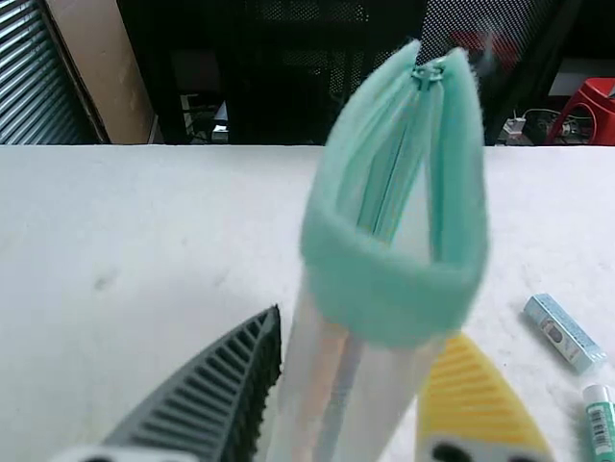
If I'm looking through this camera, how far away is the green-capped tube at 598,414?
Approx. 0.251 metres

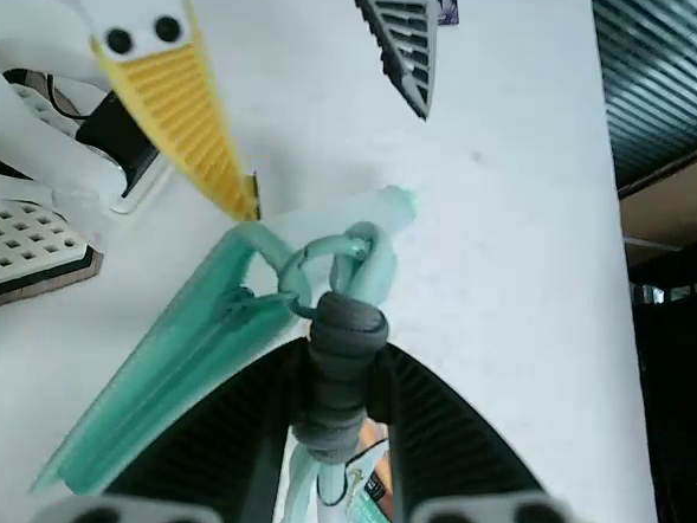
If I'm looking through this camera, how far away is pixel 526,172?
Approx. 0.519 metres

